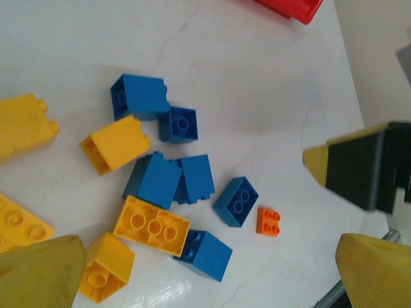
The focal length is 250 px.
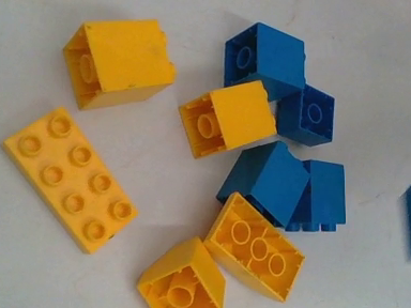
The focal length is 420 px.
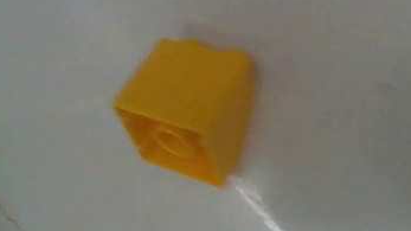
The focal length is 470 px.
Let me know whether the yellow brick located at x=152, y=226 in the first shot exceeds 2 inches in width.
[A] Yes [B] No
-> [B]
